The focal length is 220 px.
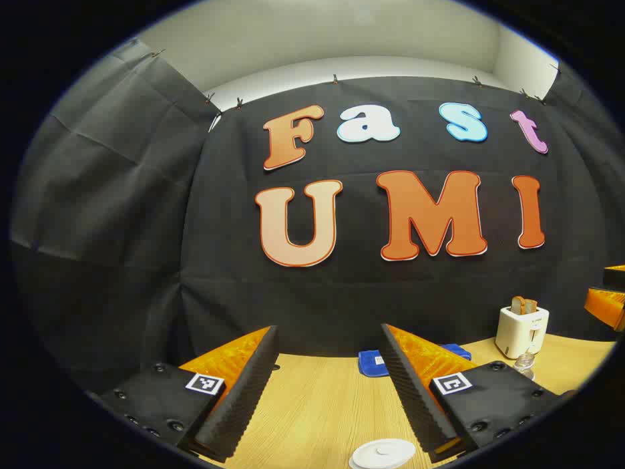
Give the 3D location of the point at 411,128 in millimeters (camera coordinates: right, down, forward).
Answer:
(386, -486, 691)

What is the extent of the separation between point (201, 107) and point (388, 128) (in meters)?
0.946

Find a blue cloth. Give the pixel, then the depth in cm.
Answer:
(372, 363), 56.6 cm

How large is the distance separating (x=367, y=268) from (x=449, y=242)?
0.980ft

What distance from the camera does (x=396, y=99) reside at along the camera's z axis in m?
0.727

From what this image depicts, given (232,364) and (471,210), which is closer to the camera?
(232,364)

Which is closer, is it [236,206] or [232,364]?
[232,364]

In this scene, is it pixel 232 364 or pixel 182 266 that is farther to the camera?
pixel 182 266

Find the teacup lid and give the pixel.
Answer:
(382,454)

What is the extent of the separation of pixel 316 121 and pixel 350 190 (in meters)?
0.392

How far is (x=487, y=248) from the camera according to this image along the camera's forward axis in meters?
0.544

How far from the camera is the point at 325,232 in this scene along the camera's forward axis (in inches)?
29.02

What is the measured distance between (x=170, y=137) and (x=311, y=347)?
113.7 centimetres

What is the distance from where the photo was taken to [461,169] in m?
0.608

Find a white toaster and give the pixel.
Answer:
(521, 331)

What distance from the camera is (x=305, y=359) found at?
0.689m

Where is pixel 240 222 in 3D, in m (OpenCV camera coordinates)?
(-0.277, -0.055, 0.790)

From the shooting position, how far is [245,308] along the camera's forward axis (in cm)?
75.8

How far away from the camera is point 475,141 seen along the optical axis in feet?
1.957

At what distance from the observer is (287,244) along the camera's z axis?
76.0 centimetres
